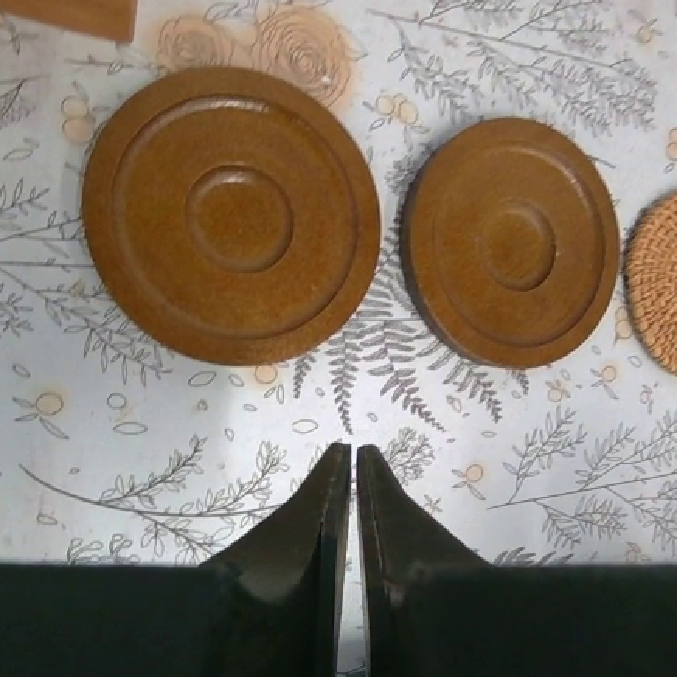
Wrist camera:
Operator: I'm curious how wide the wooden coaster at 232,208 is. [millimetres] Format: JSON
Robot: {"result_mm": 106}
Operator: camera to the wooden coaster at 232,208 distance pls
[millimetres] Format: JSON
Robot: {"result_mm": 224}
